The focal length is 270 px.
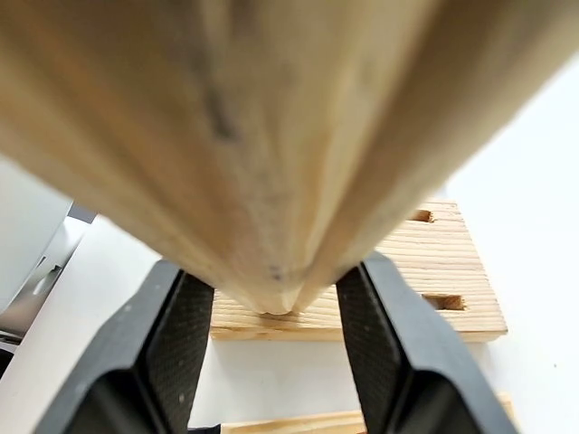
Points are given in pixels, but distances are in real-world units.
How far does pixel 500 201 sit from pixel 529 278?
0.092 m

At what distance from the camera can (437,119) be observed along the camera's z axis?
4.2 centimetres

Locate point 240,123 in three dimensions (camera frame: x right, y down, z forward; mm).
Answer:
(-6, -16, 41)

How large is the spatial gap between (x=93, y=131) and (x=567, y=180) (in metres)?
0.484

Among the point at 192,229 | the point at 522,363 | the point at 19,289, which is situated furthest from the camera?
the point at 522,363

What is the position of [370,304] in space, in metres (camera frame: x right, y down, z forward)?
(0.021, 0.017, 0.066)

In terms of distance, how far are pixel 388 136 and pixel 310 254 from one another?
3.1 cm

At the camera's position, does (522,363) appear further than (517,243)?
No

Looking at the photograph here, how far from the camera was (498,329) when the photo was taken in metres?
0.188

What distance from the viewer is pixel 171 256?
6.3 centimetres

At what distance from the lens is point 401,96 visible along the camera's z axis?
4.2 cm

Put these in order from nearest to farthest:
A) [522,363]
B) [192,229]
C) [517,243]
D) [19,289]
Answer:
[192,229] → [19,289] → [522,363] → [517,243]

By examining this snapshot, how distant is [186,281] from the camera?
0.237 ft

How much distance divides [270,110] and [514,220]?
358 millimetres

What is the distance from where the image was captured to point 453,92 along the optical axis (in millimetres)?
40

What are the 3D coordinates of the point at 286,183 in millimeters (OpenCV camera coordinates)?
(0, -9, 49)

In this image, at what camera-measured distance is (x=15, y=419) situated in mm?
171

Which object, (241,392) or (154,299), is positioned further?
(241,392)

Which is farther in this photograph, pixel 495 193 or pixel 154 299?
pixel 495 193

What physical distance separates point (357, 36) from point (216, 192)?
3.2 cm

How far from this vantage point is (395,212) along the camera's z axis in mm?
56

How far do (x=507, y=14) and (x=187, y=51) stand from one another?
4.2cm

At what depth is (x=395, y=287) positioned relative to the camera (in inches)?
2.65
